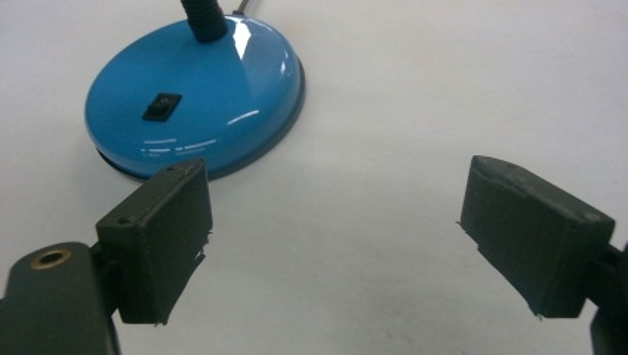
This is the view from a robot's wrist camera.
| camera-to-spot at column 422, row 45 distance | 233 mm. |
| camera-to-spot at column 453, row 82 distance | 208 mm. |
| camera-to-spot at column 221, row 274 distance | 149 mm. |
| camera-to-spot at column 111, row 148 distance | 177 mm. |
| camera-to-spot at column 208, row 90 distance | 189 mm. |
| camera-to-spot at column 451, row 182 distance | 166 mm. |
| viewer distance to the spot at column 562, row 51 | 217 mm. |
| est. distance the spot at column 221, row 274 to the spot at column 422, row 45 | 205 mm. |
